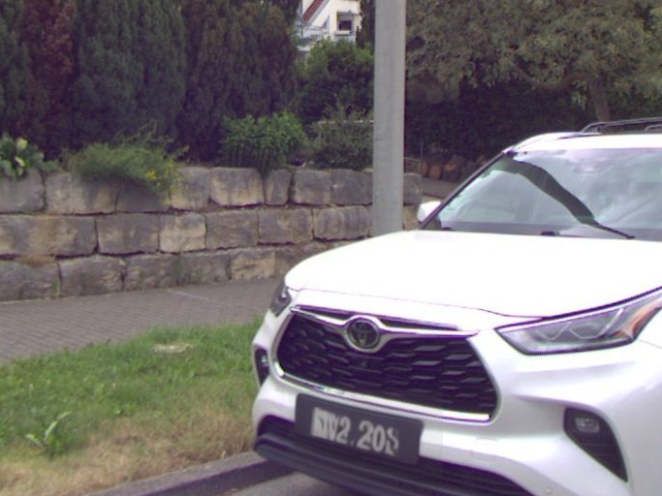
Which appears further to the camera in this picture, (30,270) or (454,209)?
(30,270)

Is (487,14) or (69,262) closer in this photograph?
(69,262)

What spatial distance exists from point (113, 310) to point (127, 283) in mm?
1258

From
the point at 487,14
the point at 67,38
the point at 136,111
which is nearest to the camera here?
the point at 67,38

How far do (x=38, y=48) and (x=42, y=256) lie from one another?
2041mm

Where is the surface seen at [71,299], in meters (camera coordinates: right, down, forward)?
(-2.47, 0.48, 8.95)

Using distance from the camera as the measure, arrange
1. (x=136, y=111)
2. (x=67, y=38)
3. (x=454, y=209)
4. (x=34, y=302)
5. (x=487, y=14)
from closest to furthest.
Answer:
(x=454, y=209), (x=34, y=302), (x=67, y=38), (x=136, y=111), (x=487, y=14)

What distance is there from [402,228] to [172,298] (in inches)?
180

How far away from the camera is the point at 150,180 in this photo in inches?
380

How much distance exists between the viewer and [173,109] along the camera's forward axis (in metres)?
10.3

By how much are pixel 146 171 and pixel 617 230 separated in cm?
599

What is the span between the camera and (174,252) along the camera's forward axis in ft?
33.3

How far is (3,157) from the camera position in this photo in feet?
28.3

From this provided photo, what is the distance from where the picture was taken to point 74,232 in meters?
9.27

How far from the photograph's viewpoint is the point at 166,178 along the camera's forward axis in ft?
32.1

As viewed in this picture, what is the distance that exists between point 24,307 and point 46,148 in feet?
6.47

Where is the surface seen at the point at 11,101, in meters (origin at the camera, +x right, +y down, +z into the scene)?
(-3.12, -1.37, 8.99)

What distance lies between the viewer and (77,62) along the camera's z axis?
374 inches

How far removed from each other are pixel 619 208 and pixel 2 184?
5509 millimetres

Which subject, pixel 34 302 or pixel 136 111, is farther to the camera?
pixel 136 111

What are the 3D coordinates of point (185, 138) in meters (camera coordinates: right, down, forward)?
(-1.68, -1.21, 10.86)

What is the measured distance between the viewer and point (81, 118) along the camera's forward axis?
9579 mm

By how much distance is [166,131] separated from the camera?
34.6 feet
